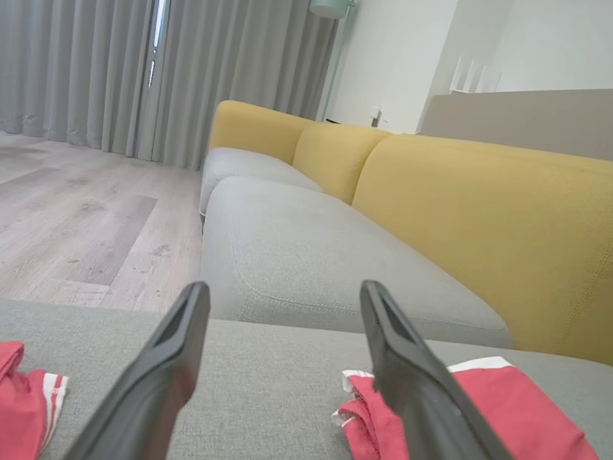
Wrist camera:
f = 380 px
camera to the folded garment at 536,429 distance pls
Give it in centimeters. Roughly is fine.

I'd estimate 24 cm.

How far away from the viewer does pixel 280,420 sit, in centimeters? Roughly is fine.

Roughly 26 cm.

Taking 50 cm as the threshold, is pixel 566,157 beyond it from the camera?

yep

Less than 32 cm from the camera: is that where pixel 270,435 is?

yep

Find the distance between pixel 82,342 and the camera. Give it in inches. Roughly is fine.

About 12 in.

